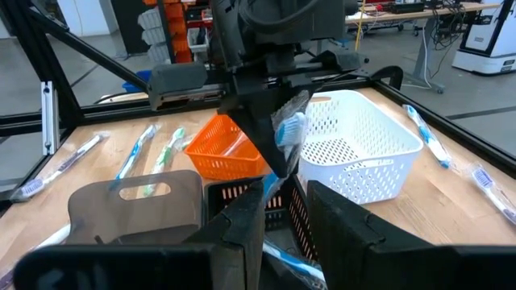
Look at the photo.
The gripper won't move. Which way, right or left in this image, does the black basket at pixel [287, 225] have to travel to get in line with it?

left

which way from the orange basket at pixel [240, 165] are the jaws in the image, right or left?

right

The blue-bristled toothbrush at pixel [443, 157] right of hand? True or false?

True.

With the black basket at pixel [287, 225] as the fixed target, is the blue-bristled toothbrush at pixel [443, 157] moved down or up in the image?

down

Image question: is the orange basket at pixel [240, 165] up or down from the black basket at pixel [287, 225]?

up

